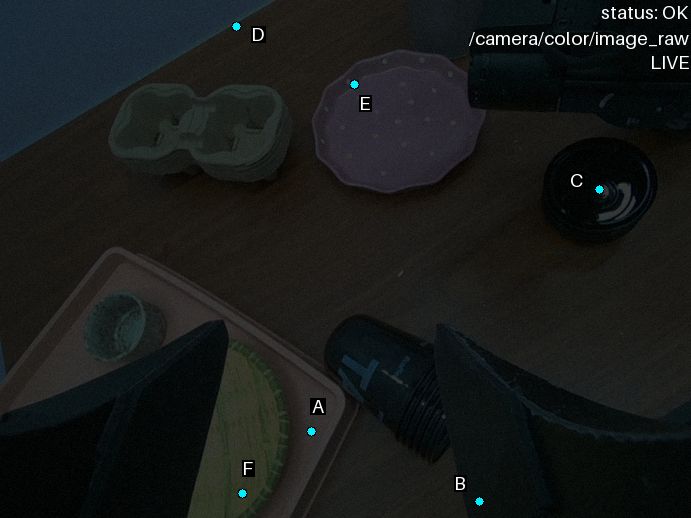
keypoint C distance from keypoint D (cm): 55
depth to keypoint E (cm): 52
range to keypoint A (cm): 38
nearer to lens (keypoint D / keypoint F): keypoint F
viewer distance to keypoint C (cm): 38
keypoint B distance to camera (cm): 10
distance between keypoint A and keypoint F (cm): 8
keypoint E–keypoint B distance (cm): 51
